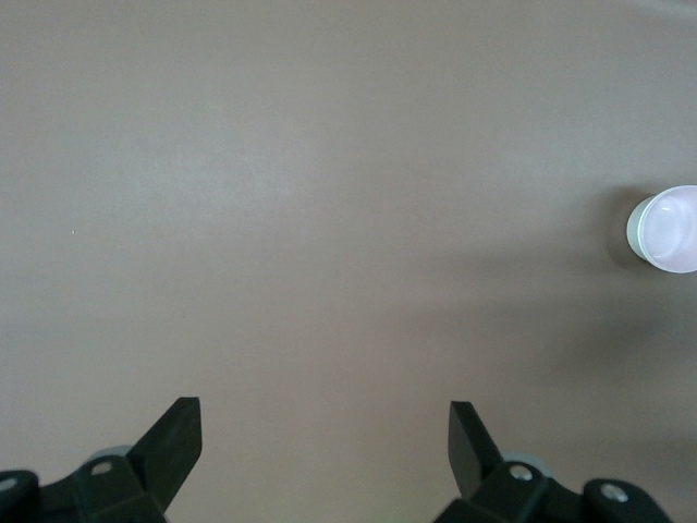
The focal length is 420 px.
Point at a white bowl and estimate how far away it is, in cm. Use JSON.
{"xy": [661, 226], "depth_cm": 60.1}
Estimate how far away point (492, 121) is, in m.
0.606
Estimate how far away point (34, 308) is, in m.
0.641
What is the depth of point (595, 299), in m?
0.631
